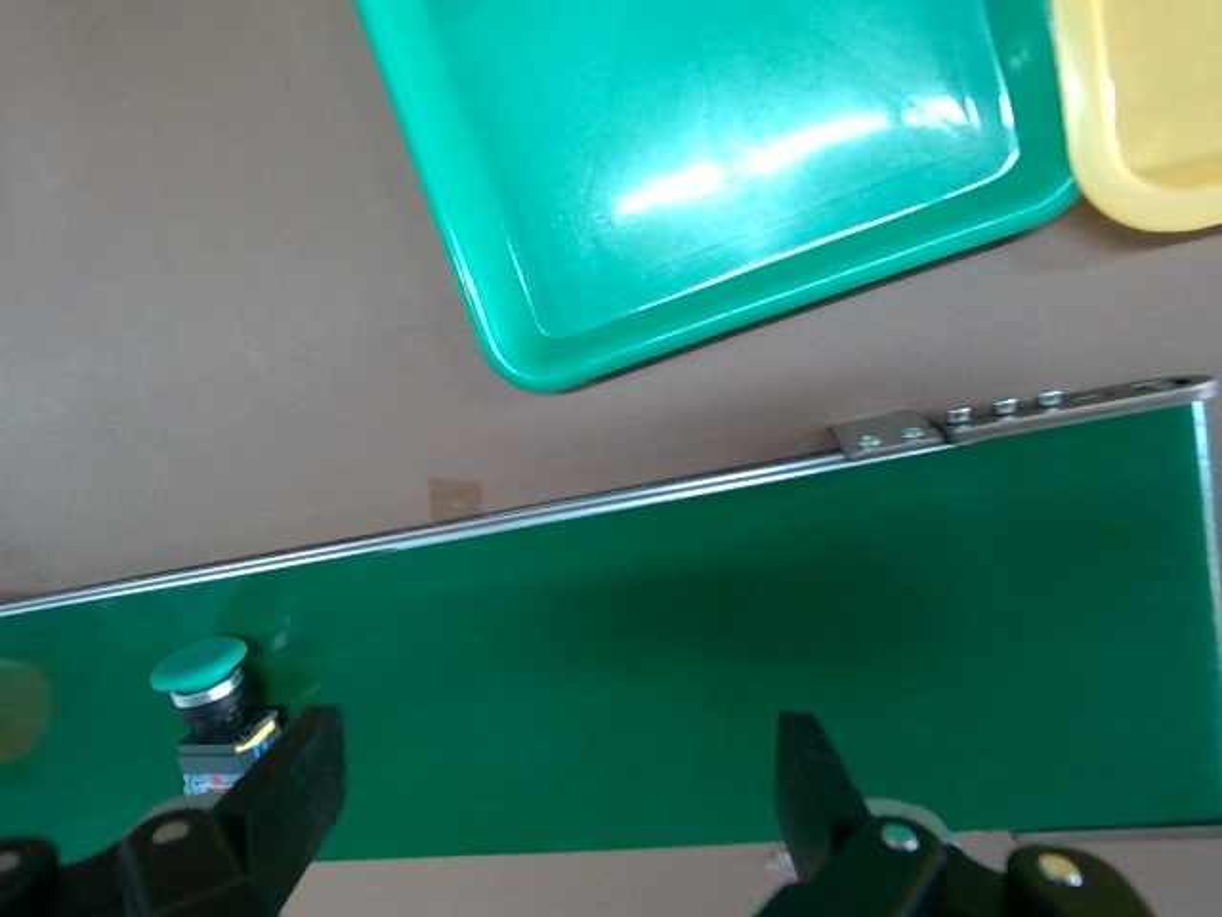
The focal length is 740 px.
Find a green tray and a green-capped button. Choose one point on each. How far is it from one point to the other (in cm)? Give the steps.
Green tray: pixel (655, 176), depth ~ 31.8 cm
Green-capped button: pixel (197, 667), depth ~ 32.4 cm
Gap across the image ~ 29.4 cm
Depth gap = 32.4 - 31.8 = 0.6 cm
Straight-line distance = sqrt(gap across the image**2 + depth gap**2) = sqrt(29.4**2 + 0.6**2) = 29.4 cm
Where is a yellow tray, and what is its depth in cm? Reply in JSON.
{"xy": [1138, 62], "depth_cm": 26.9}
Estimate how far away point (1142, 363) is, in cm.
29.0
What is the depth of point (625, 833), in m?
0.312
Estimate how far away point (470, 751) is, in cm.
32.2
